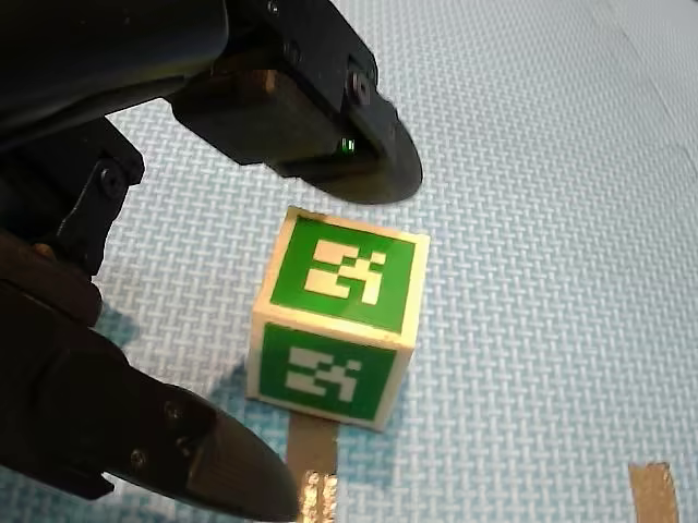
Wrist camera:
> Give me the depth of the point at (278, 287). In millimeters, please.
Roughly 146 mm.
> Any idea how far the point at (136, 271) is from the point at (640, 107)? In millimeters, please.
They're about 236 mm apart.
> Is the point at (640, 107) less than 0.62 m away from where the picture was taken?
Yes
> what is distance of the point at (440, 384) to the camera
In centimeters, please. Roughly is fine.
It's about 18 cm away.
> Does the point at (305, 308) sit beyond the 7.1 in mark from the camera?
No
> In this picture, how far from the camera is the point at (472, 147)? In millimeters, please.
About 247 mm from the camera.
